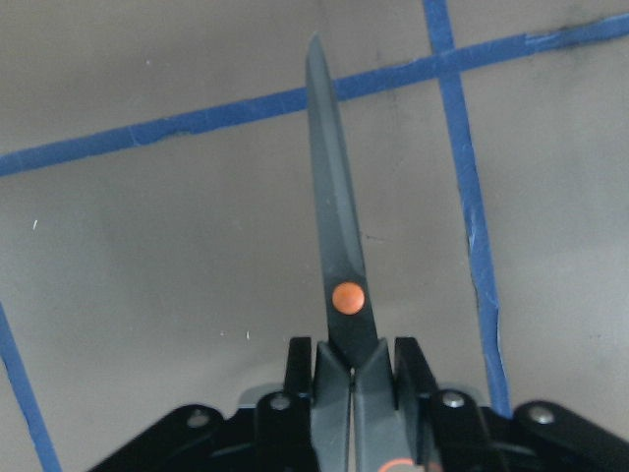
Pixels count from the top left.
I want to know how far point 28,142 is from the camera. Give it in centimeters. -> 21.7 cm
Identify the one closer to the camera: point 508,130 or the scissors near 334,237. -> the scissors near 334,237
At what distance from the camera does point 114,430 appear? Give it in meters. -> 0.242 m
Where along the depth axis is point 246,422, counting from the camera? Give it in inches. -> 4.5 in
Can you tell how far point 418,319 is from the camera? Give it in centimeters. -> 23.3 cm
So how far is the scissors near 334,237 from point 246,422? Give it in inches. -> 2.3 in
